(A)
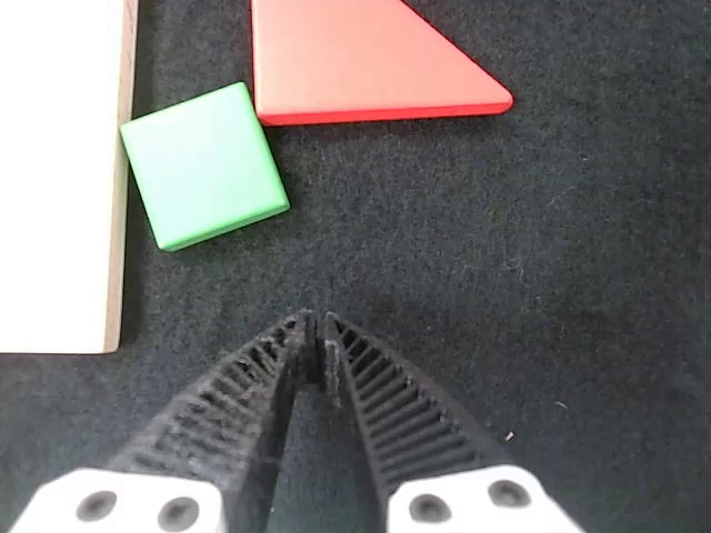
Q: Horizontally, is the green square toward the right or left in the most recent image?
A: left
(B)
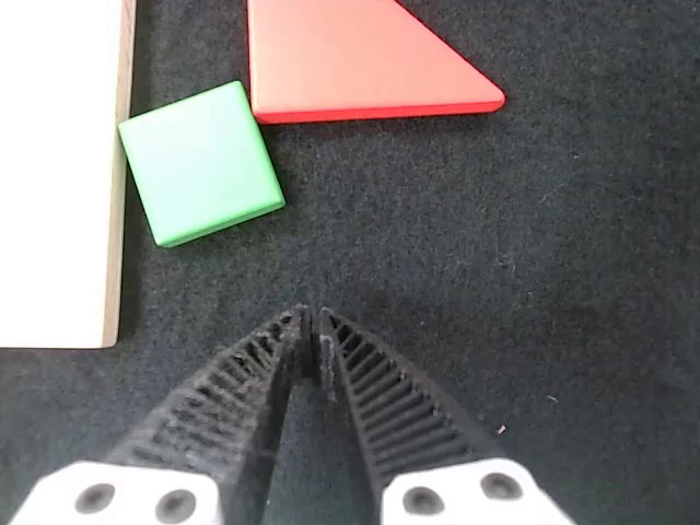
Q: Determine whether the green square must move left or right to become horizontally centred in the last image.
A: right
